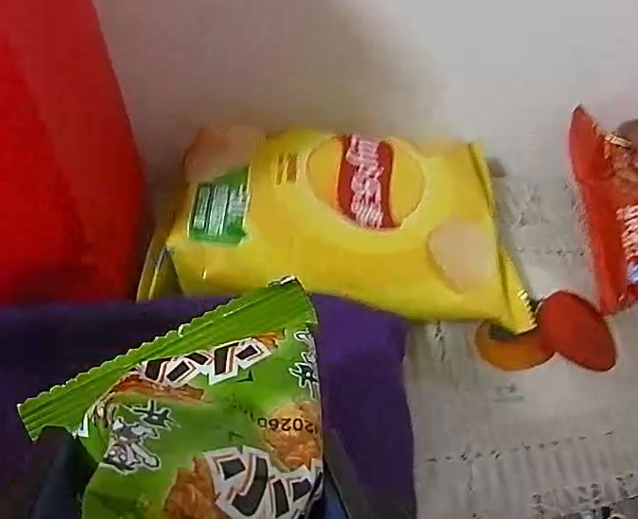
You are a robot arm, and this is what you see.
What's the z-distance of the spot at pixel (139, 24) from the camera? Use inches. 11.3 inches.
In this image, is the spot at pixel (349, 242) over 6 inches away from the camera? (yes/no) Yes.
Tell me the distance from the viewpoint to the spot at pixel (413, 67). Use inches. 12.9 inches.
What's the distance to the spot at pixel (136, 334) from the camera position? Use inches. 9.8 inches.
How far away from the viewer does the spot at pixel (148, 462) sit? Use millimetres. 93 millimetres.
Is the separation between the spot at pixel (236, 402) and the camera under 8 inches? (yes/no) Yes.
